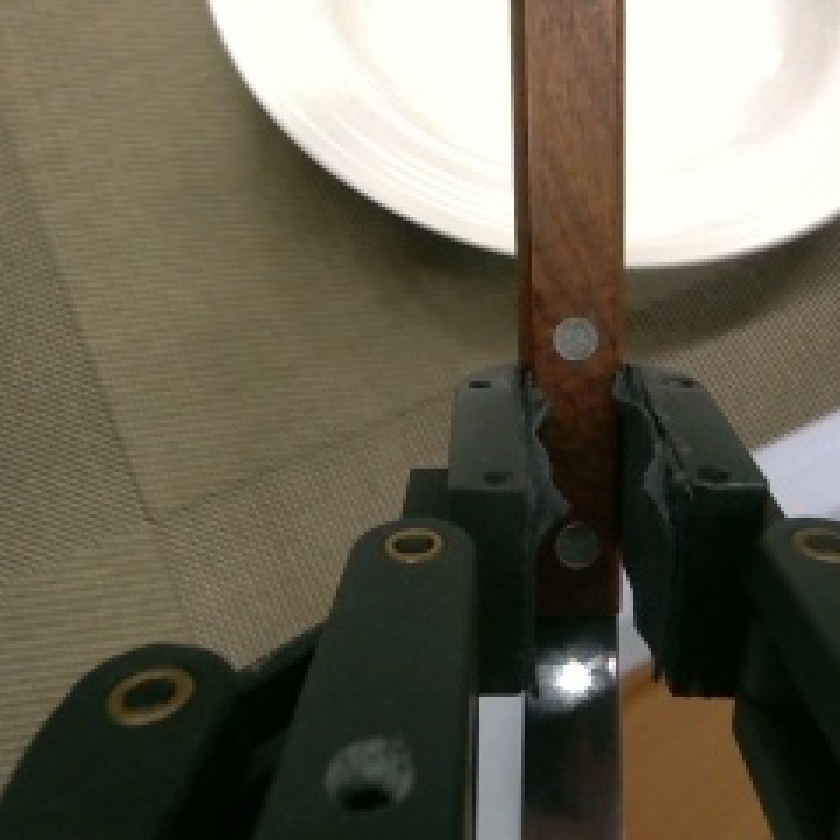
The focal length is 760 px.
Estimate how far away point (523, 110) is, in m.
0.10
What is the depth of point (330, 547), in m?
0.19
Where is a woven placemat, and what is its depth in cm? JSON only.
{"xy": [166, 341], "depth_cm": 20.6}
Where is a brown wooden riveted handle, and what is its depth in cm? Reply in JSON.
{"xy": [575, 547], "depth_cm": 9.8}
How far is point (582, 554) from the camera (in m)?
0.10
